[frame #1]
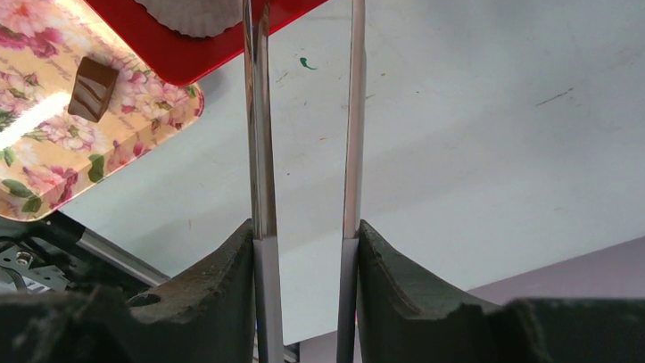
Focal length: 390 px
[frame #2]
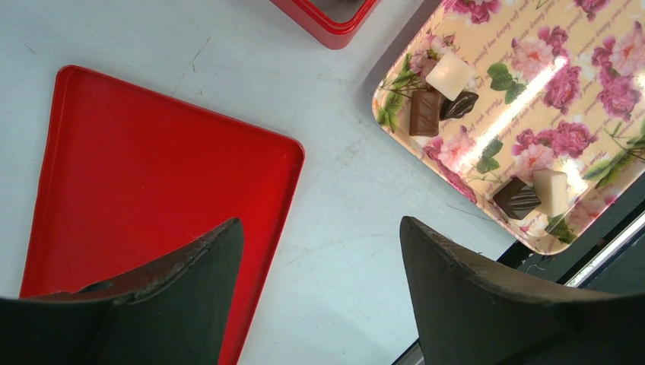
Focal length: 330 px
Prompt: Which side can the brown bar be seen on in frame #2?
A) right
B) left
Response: A

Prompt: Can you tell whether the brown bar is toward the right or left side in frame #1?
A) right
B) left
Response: B

